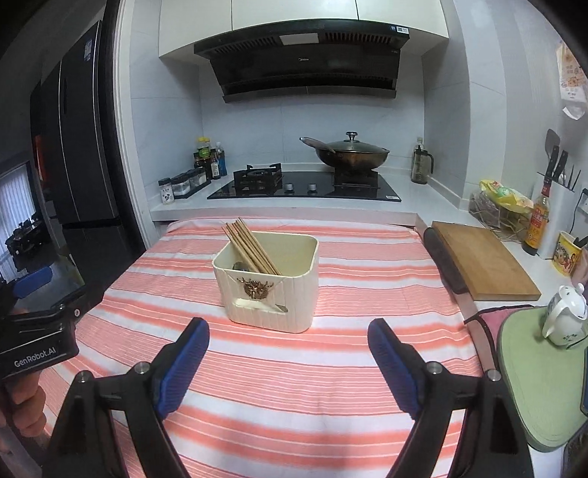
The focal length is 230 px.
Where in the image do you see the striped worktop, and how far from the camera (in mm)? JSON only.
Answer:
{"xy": [272, 390], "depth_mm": 280}

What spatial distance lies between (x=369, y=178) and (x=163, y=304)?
860mm

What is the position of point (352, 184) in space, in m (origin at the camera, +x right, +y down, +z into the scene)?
(0.243, -0.228, 0.925)

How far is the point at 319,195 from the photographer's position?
83.8 cm

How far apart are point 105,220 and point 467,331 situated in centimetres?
138.3

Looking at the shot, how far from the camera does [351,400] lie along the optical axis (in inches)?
10.18

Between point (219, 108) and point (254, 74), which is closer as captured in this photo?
point (254, 74)

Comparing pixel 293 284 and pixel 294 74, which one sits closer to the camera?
pixel 293 284

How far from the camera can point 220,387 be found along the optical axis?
0.923ft

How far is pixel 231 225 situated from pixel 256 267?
98 millimetres

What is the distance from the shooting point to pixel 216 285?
0.500 meters

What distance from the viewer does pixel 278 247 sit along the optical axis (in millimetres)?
448

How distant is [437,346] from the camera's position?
0.309 meters

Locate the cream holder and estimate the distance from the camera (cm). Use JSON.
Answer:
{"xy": [270, 300], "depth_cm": 34.8}

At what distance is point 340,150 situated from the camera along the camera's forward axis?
2.666ft

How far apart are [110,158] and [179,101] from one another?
496 mm

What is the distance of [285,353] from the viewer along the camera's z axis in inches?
13.36

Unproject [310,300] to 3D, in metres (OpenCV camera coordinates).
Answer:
(0.026, 0.099, 0.365)

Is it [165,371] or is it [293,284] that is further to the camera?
[293,284]
